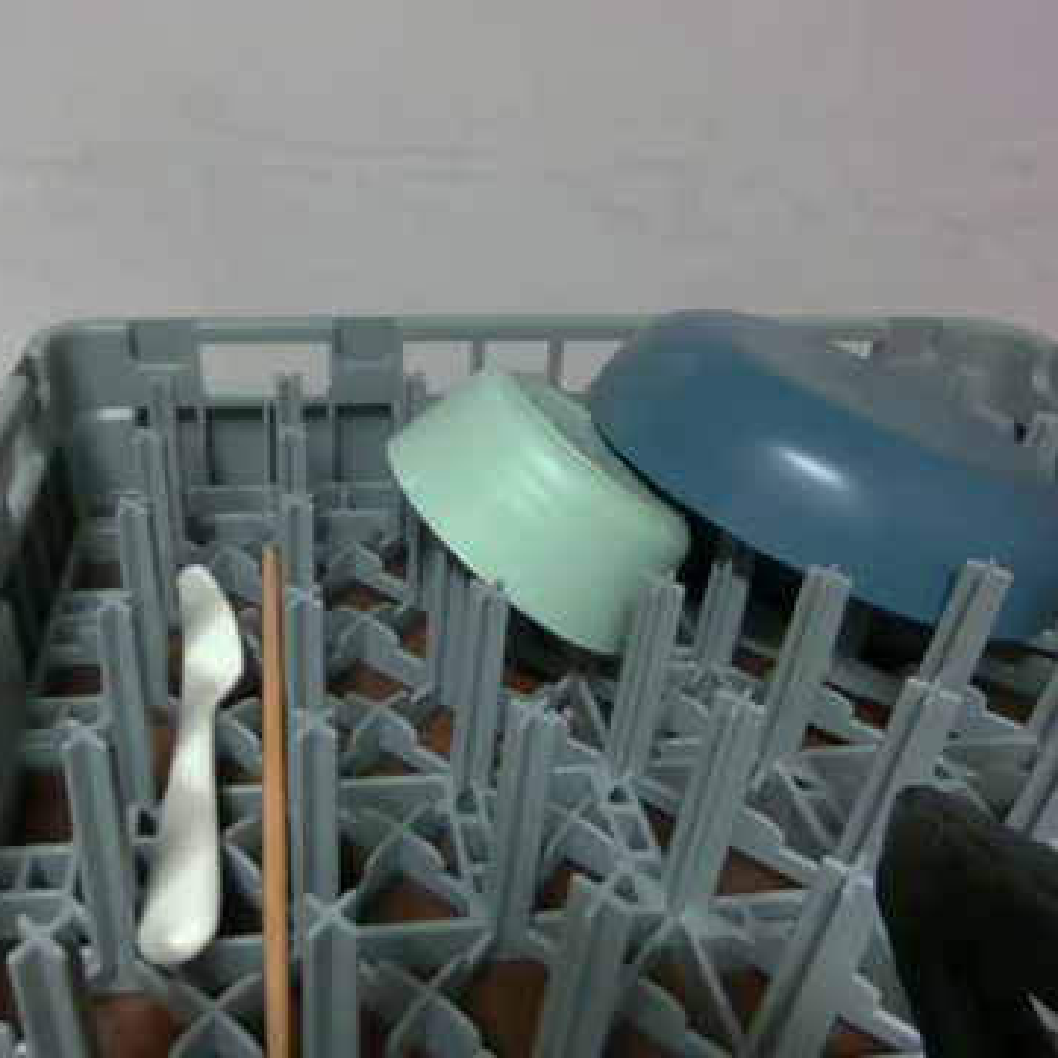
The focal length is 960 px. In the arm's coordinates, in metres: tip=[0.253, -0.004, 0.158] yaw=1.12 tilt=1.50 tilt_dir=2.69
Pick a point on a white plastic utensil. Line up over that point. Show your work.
White plastic utensil: at (183, 880)
Where the gripper would land: below the image
Gap right in the image ≈ -0.055 m
Gap up in the image ≈ 0.110 m
Image right, in the arm's axes = (cos(yaw), sin(yaw)) = (cos(1.12), sin(1.12)) = (0.436, 0.900)
Image up, in the arm's axes = (-sin(yaw), cos(yaw)) = (-0.900, 0.436)
Move = gap right × image right + gap up × image up = -0.055 × (0.436, 0.900) + 0.110 × (-0.900, 0.436) = (-0.123, -0.002) m
Goal = tip + move = (0.253, -0.004) + (-0.123, -0.002) = (0.130, -0.006) m
Length of the move = √((-0.123)² + (-0.002)²) = 0.123 m
Lined up to begin with (within 0.02 m)? 0.123 ≥ 0.02, so no
